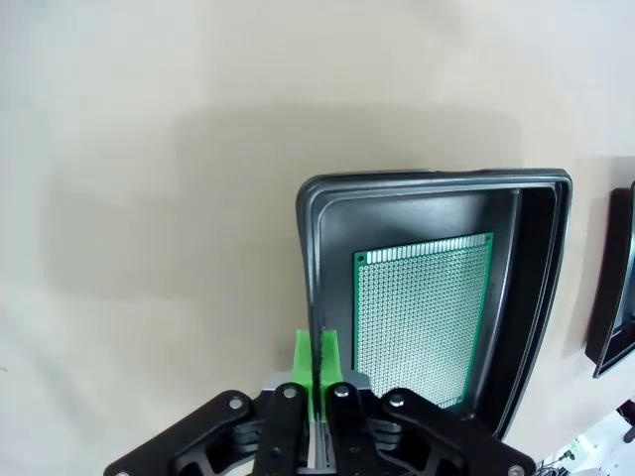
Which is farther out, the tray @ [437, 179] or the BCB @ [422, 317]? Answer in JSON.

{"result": "BCB"}

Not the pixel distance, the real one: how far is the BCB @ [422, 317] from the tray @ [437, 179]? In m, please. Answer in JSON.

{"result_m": 0.081}

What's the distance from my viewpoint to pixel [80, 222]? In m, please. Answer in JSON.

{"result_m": 0.153}

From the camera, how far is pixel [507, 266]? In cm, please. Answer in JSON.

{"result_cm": 17.2}

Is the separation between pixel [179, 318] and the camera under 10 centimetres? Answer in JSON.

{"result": false}

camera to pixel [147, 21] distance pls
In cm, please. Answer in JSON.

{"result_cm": 13.4}

